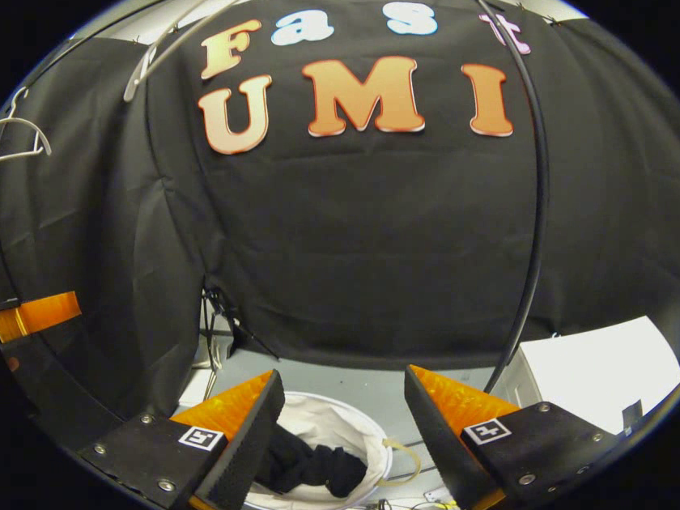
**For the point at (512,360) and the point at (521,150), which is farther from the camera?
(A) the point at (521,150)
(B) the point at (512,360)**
A

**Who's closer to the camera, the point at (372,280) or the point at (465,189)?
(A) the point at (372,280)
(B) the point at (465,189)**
B

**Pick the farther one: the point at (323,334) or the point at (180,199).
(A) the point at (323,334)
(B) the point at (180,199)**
A

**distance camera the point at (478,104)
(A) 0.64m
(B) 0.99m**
A

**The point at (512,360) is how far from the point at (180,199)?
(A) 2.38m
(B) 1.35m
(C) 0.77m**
B

